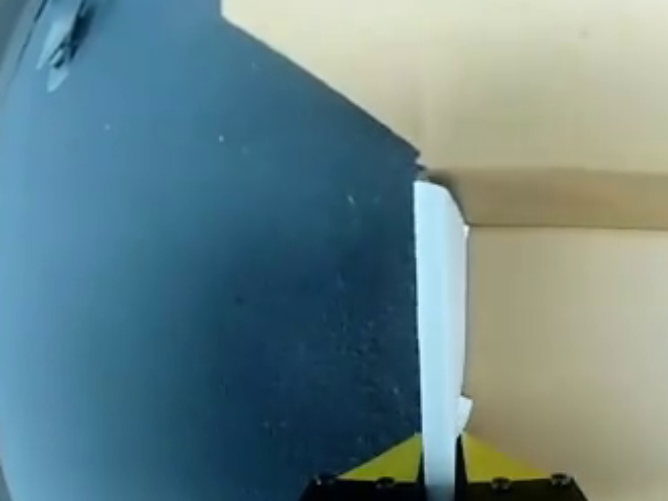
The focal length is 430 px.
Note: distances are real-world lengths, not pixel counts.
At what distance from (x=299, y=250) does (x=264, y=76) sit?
7.2 centimetres

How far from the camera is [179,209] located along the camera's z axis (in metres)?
0.17

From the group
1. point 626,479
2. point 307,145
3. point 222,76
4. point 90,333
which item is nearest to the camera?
point 626,479

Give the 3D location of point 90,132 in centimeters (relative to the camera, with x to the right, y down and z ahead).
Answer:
(-15.2, -7.2, 22.3)

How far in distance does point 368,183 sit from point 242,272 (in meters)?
0.05

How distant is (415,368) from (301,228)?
56 mm

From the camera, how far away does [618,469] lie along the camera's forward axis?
0.292 ft

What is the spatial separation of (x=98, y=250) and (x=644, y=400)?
0.24 meters

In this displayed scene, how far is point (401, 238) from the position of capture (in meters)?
0.12

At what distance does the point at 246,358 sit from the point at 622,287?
120mm

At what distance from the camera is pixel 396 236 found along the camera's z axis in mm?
120

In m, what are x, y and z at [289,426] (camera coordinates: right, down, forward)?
(-0.017, 0.056, 0.131)

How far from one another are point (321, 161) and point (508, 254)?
6.6 cm

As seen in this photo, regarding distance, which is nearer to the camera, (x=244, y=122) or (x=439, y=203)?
(x=439, y=203)

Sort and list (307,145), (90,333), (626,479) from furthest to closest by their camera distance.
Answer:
(90,333)
(307,145)
(626,479)

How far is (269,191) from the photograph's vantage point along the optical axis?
0.14 m

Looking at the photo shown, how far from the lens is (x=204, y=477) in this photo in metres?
0.15

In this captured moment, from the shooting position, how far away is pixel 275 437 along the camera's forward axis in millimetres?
133

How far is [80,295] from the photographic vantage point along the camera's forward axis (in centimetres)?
20.5

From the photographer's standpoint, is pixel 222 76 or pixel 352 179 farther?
pixel 222 76

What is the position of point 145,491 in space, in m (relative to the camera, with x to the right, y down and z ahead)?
(-0.099, 0.110, 0.169)

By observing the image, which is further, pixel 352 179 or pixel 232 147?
pixel 232 147

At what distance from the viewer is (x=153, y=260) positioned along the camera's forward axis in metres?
0.17
